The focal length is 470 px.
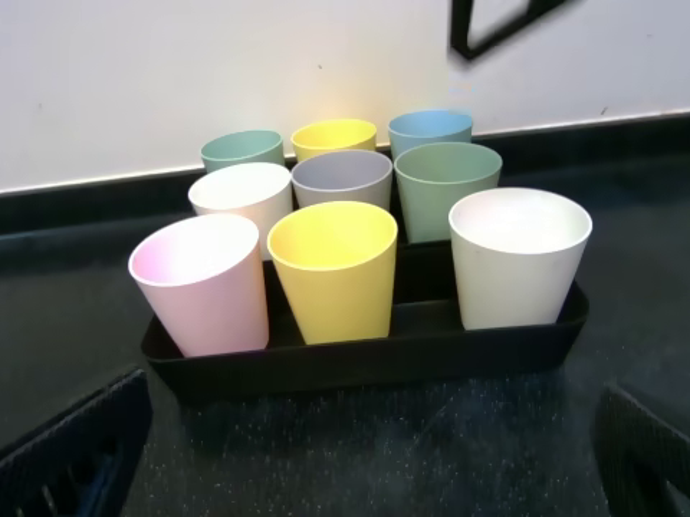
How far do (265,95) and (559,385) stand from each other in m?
0.359

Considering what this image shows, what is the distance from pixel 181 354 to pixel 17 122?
1.116 ft

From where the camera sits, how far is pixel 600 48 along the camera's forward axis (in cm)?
44.5

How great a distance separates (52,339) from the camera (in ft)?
1.163

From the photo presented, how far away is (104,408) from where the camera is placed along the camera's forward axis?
0.082m

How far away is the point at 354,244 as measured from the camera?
0.307 metres

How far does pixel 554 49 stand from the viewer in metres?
0.443

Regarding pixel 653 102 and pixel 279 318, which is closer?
pixel 279 318

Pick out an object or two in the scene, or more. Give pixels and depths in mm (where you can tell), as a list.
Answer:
- black rectangular plastic tray (357, 365): 275 mm
- grey plastic cup (344, 178)

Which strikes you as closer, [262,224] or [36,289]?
[262,224]

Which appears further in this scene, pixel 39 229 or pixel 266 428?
pixel 39 229

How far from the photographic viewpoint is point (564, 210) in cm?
27.2

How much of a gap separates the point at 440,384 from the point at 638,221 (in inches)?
10.08

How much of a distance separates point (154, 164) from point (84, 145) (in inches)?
2.76

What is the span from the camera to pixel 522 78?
0.455 m

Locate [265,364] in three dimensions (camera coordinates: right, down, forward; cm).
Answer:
(-4.6, 6.1, 26.9)

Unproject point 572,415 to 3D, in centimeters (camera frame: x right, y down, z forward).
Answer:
(12.6, 8.7, 25.5)

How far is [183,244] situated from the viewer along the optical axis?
11.48 inches
